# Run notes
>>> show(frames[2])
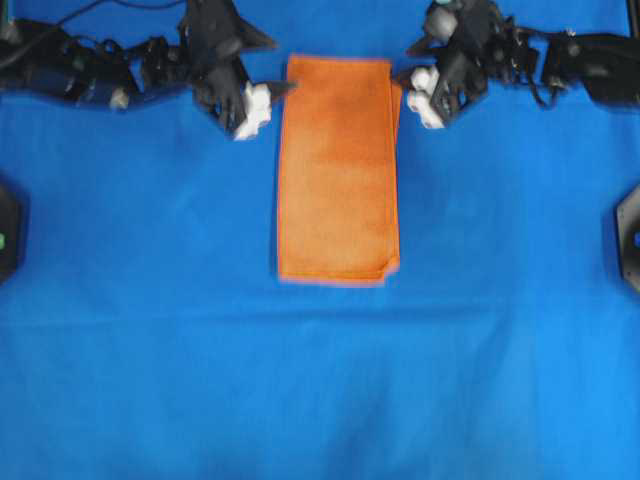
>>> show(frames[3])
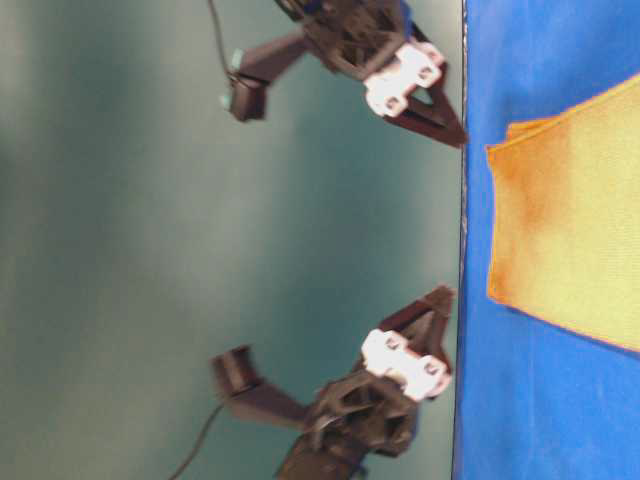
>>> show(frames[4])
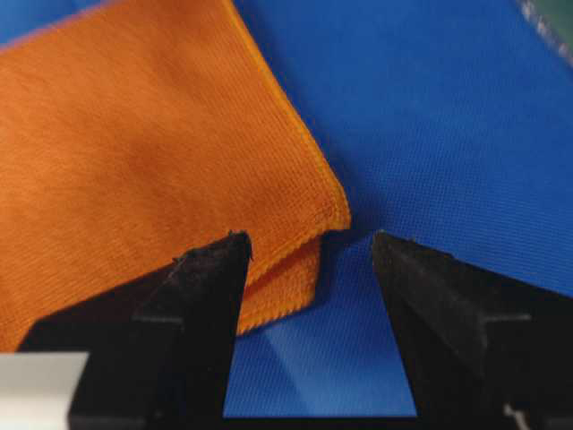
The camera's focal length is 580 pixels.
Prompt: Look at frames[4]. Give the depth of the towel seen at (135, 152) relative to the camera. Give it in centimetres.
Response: 22.7 cm.

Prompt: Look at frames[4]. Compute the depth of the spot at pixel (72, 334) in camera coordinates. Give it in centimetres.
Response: 8.5 cm.

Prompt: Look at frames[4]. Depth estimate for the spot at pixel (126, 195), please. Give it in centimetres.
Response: 22.2 cm.

